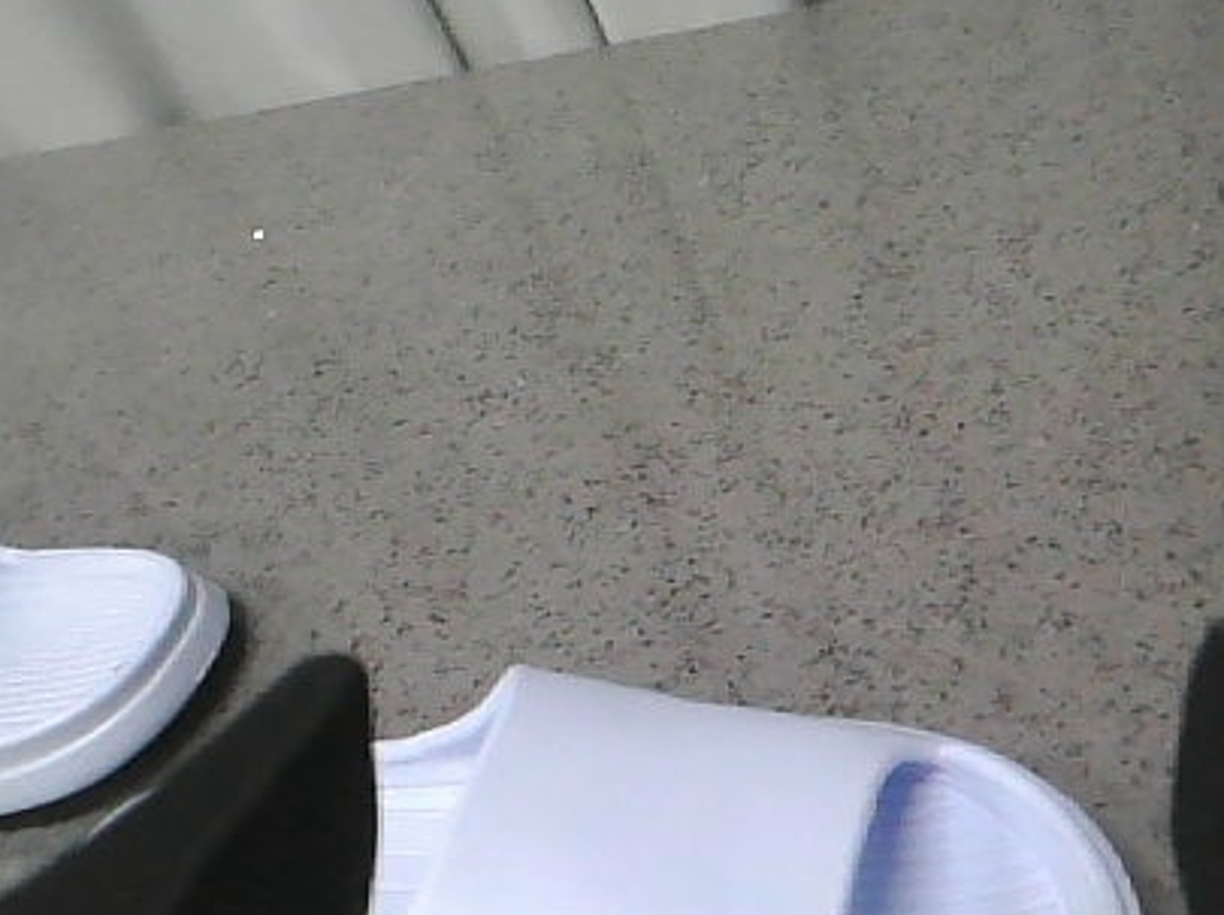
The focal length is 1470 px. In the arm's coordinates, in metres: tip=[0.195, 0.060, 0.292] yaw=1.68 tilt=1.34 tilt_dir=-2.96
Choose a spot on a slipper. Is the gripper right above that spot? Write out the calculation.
Slipper: pixel (645, 895)
Spot straight below the gripper: below the image
Offset right in the image ~ -0.064 m
Offset up in the image ~ 0.080 m
Image right, in the arm's axes = (cos(yaw), sin(yaw)) = (cos(1.68), sin(1.68)) = (-0.109, 0.994)
Image up, in the arm's axes = (-sin(yaw), cos(yaw)) = (-0.994, -0.109)
Move = offset right * image right + offset up * image up = -0.064 * (-0.109, 0.994) + 0.080 * (-0.994, -0.109) = (-0.073, -0.072) m
New position = tip + move = (0.195, 0.060) + (-0.073, -0.072) = (0.122, -0.012) m
Distance to move = sqrt((-0.073)**2 + (-0.072)**2) = 0.103 m
Lined up (within 0.02 m)? 0.103 >= 0.02, so no
